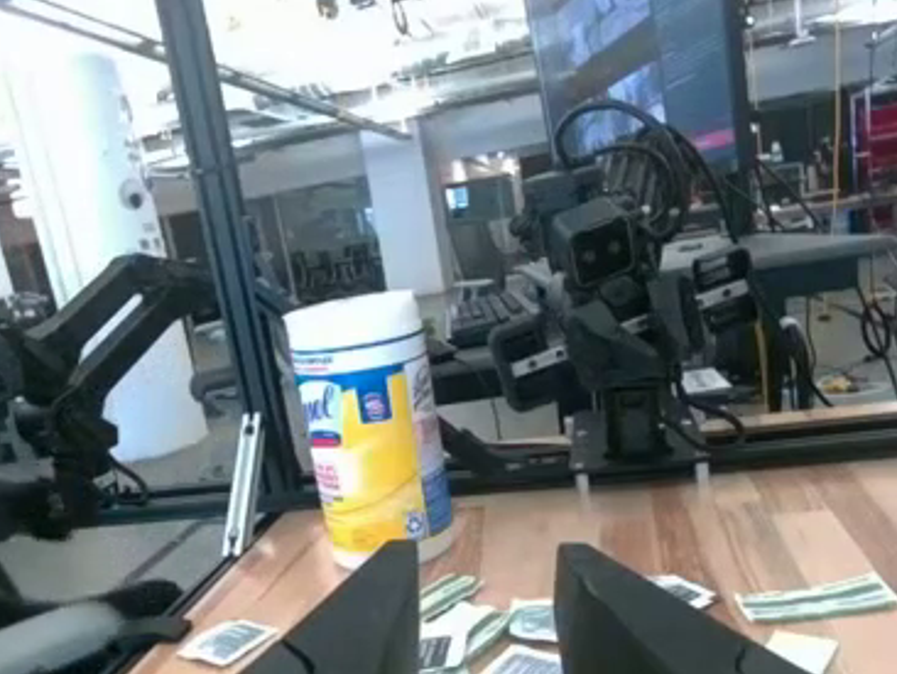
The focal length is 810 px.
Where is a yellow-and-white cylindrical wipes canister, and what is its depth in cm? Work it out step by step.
Location: (359, 351)
Opposite edges: (311, 443), (436, 419)
Span in pixels = sqrt((436 - 311)**2 + (443 - 419)**2) = 127 px
Actual span ~ 9.4 cm
Depth = focal length * actual span / span in pixels = 810 * 9.4 / 127 = 60.0 cm
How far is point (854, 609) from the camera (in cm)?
45.5
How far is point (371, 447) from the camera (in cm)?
58.0
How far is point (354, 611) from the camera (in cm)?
8.4
